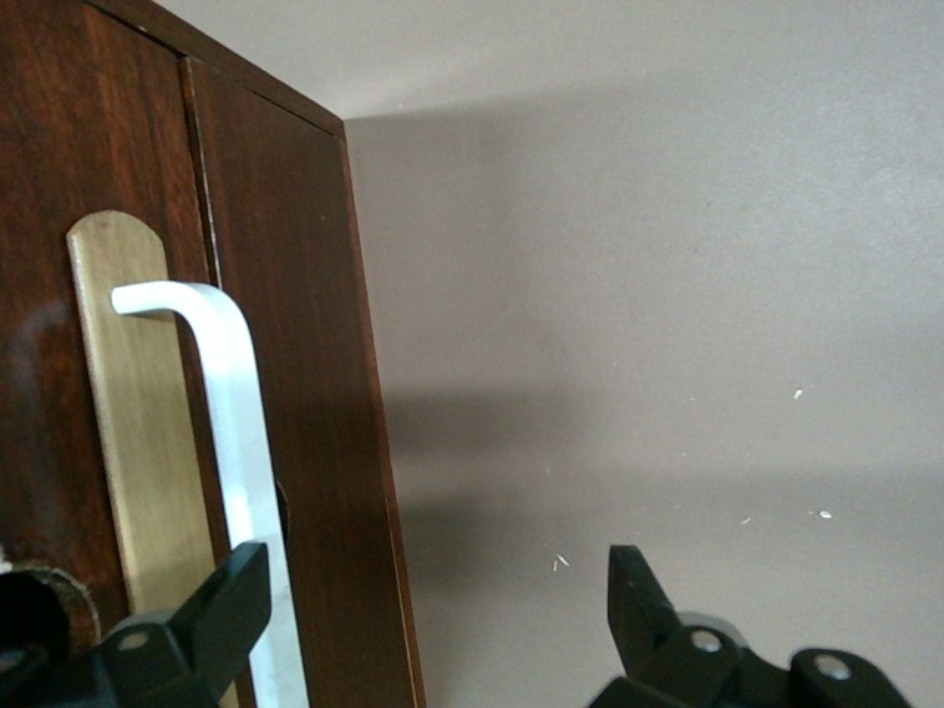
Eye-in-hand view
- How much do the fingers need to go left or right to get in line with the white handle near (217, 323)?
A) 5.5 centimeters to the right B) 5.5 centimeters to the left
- B
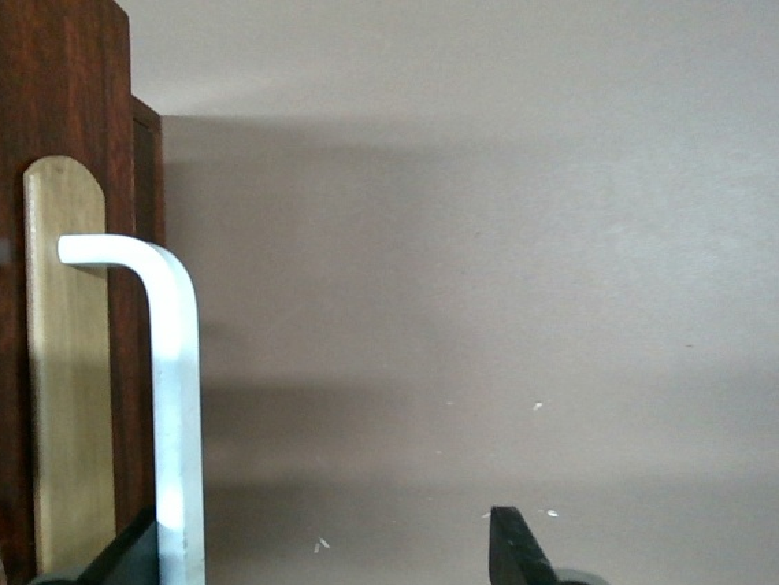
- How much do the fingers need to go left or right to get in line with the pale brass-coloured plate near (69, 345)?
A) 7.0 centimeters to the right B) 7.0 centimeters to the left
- B
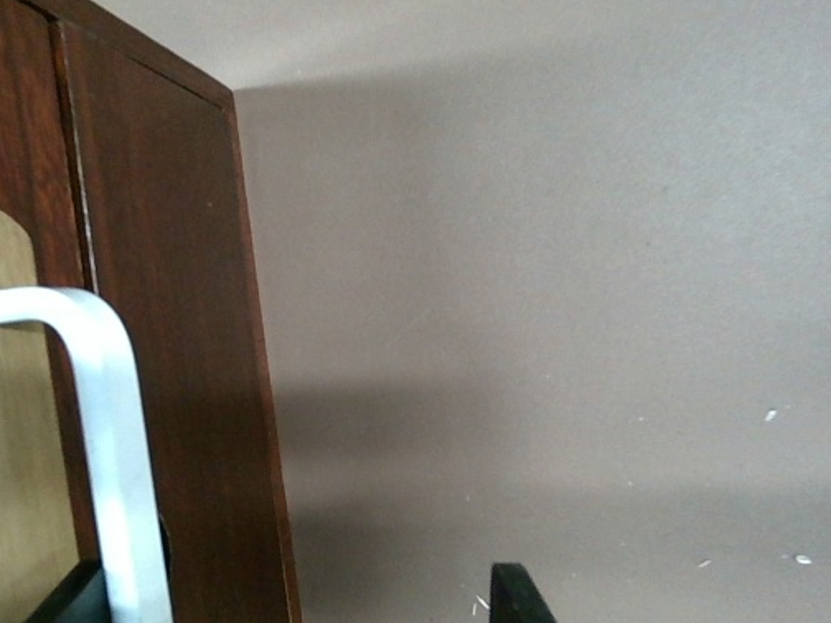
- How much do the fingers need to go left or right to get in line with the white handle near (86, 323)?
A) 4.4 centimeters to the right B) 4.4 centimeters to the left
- B
